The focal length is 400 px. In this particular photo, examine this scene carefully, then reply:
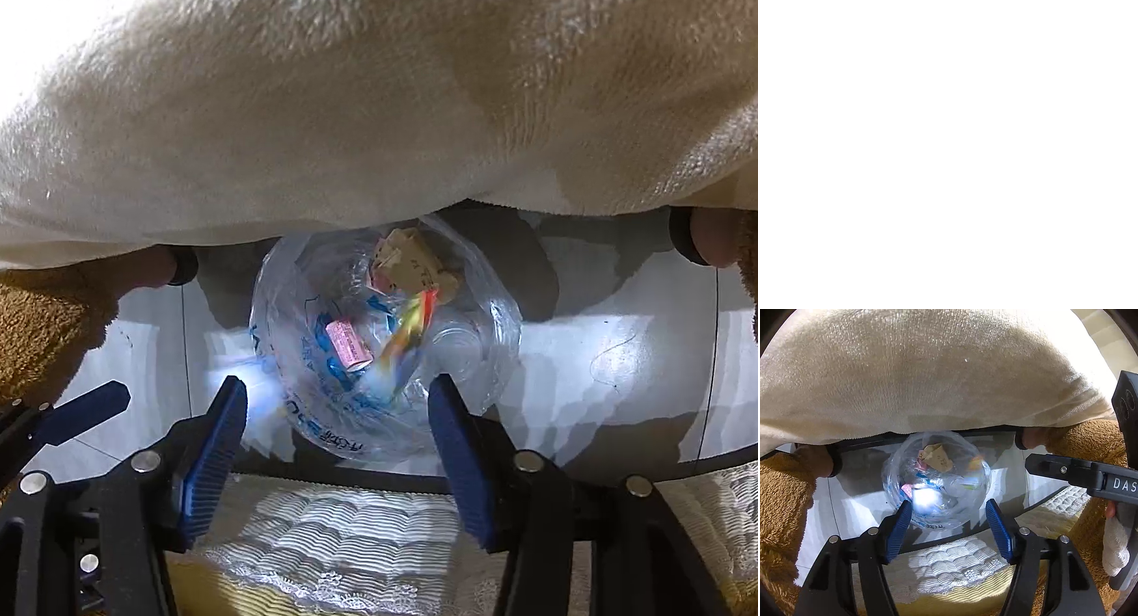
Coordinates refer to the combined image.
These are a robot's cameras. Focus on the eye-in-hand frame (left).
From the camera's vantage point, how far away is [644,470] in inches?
15.96

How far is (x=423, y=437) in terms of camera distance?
1.229 ft

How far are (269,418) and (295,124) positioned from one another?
54.0cm

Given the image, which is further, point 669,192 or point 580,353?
point 580,353

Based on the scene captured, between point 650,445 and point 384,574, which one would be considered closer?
point 384,574

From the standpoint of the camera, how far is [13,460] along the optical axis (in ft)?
0.39

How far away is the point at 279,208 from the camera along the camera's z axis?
146 mm

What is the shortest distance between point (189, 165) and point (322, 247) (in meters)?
0.31

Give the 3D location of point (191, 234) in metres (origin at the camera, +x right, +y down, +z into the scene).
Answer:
(-0.092, -0.036, 0.178)

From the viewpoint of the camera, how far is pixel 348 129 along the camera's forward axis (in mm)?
85

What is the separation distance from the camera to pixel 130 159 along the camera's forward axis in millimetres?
88

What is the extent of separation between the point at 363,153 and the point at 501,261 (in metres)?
0.37

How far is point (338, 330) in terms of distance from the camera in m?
0.48

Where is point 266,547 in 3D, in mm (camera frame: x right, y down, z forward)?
(-93, 213, 298)

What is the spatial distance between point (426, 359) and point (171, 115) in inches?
16.06

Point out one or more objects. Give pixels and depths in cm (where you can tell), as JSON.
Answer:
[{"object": "pink scrap", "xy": [349, 344], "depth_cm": 48.2}, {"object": "clear bag", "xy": [505, 324]}]

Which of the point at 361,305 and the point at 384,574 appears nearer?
the point at 384,574

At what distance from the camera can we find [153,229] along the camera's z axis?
0.16 metres
